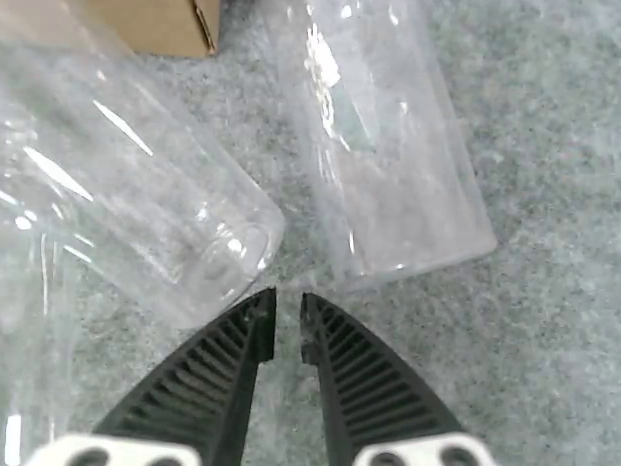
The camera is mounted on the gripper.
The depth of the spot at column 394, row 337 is 6 in.
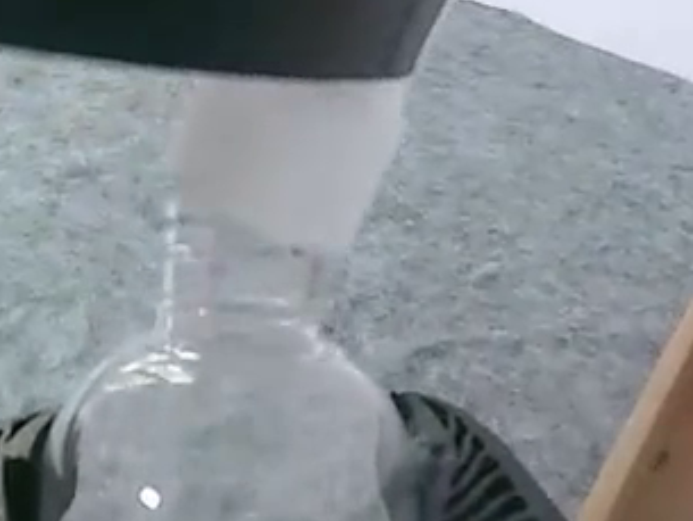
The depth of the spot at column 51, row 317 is 13 in.
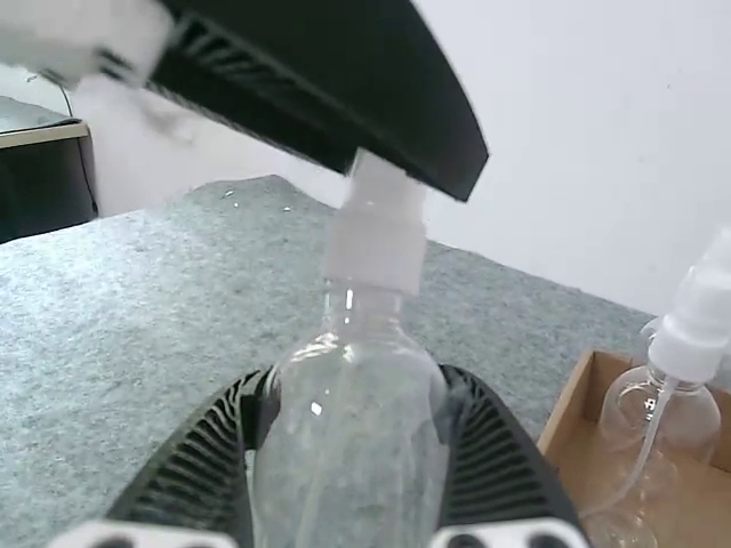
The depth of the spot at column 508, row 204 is 20 in.
